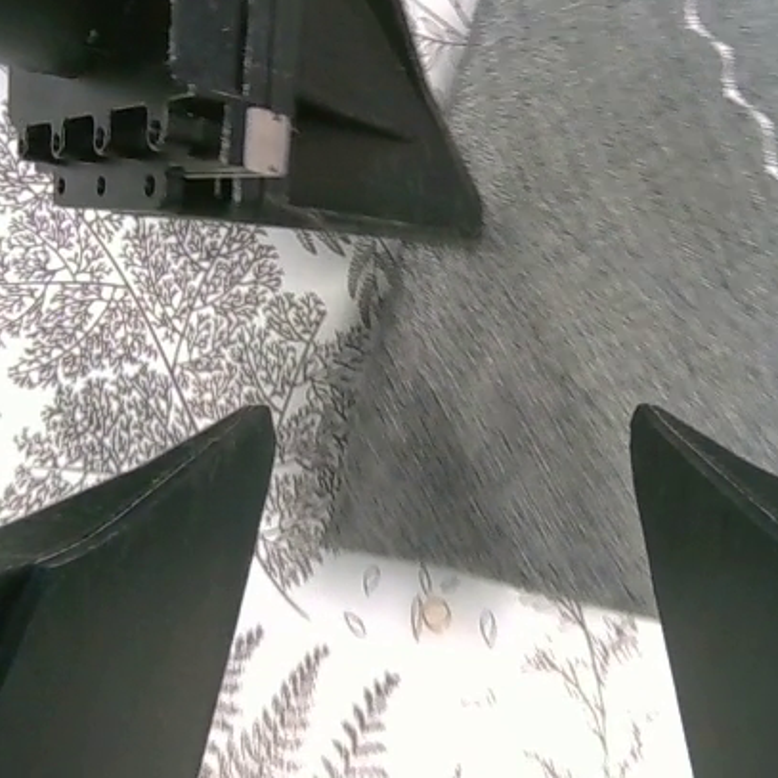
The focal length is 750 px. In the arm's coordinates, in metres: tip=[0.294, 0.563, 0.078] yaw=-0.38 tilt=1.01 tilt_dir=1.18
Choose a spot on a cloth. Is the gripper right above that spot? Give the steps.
Cloth: at (757, 109)
Spot straight below the gripper: (447, 426)
Offset right in the picture ≈ 0.083 m
Offset up in the picture ≈ 0.086 m
Picture right, in the arm's axes = (cos(yaw), sin(yaw)) = (cos(-0.38), sin(-0.38)) = (0.929, -0.371)
Picture up, in the arm's axes = (-sin(yaw), cos(yaw)) = (0.371, 0.929)
Move = offset right × picture right + offset up × picture up = 0.083 × (0.929, -0.371) + 0.086 × (0.371, 0.929) = (0.109, 0.049) m
Target = tip + move = (0.294, 0.563) + (0.109, 0.049) = (0.403, 0.612) m
Length of the move = √(0.109² + 0.049²) = 0.120 m
Lined up (within 0.02 m)? 0.120 ≥ 0.02, so no
